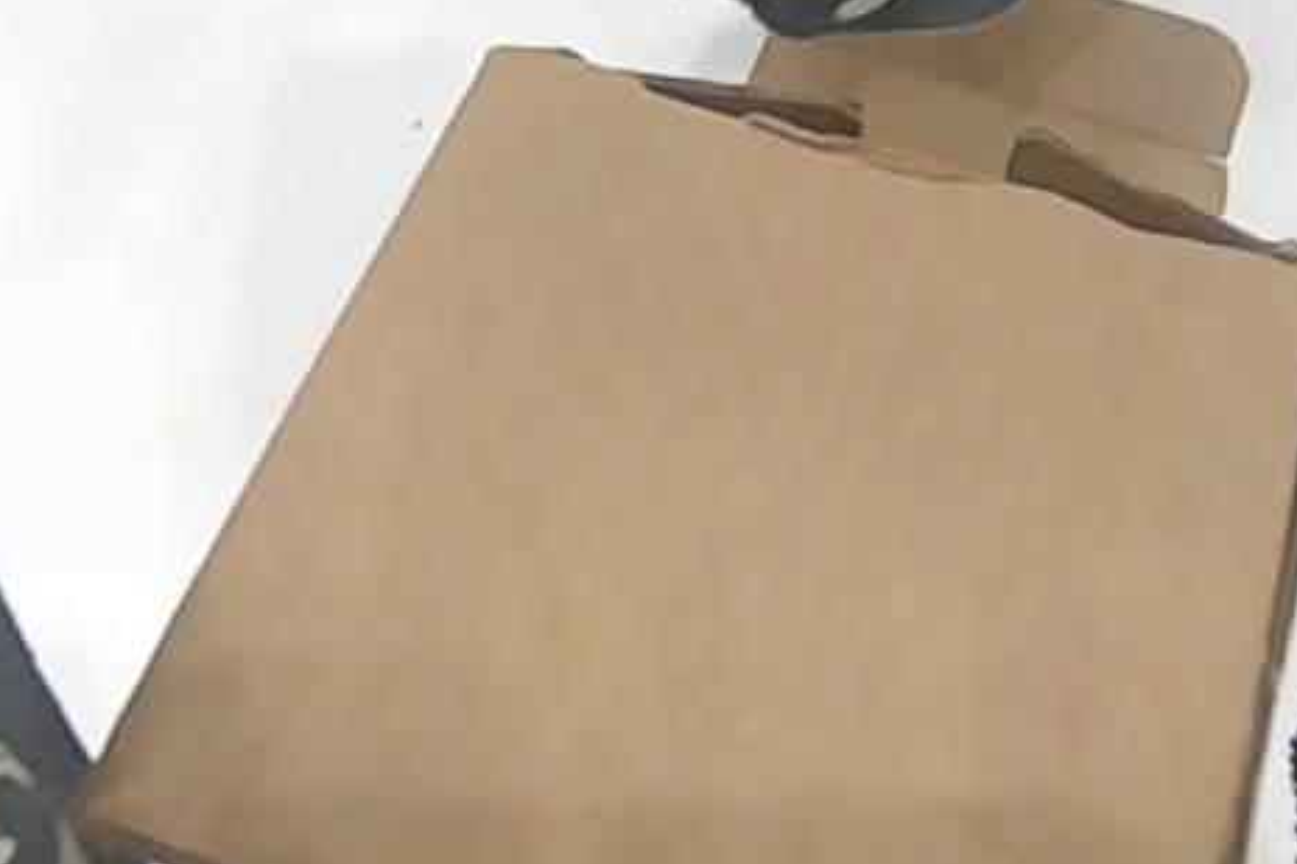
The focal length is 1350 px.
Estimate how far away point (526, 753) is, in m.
0.093
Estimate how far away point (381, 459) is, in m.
0.105
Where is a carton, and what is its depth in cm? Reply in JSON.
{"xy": [809, 641], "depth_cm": 9.6}
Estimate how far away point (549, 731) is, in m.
0.093
